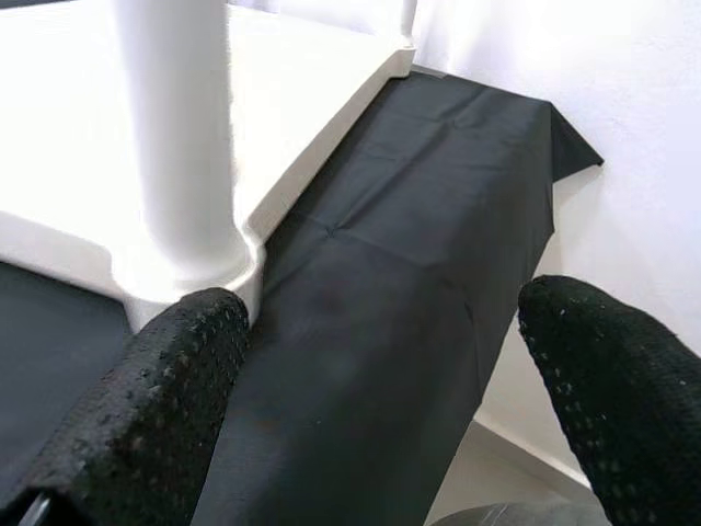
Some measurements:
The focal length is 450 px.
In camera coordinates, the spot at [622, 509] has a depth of seven centimetres.
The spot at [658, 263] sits sixty-two centimetres from the camera.
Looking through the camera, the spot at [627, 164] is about fifty-eight centimetres away.
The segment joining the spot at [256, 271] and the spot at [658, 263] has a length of sixty-two centimetres.
